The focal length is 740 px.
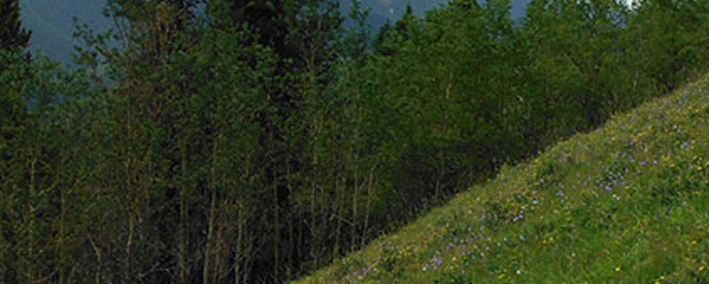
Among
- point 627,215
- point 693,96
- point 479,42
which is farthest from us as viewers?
point 479,42

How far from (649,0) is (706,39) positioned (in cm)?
711

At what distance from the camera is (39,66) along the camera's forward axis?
3838 centimetres

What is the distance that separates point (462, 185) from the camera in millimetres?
51593

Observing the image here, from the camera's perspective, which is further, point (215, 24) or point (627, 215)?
point (215, 24)

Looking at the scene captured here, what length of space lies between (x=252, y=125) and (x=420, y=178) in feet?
61.0

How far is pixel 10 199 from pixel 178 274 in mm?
13536

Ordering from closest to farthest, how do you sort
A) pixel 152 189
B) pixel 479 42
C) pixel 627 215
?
pixel 627 215 → pixel 152 189 → pixel 479 42

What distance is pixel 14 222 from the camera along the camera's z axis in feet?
119

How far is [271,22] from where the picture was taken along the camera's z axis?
154ft

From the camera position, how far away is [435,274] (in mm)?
10087

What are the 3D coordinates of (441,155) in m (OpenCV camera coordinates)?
(6.21, 0.99, 52.24)

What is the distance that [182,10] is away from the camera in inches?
1739

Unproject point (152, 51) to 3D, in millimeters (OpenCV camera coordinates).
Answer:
(-10818, -4808, 41433)

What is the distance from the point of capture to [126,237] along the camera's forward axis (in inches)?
1726

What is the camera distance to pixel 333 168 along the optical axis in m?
46.5

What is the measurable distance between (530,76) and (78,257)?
3107 cm

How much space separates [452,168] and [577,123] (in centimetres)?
944

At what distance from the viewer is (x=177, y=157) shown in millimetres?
41854

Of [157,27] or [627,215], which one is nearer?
[627,215]

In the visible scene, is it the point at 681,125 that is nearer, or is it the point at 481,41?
the point at 681,125

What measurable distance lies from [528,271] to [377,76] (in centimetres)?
3851

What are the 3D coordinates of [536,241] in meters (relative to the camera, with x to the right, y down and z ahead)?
(2.32, 1.26, 9.20)
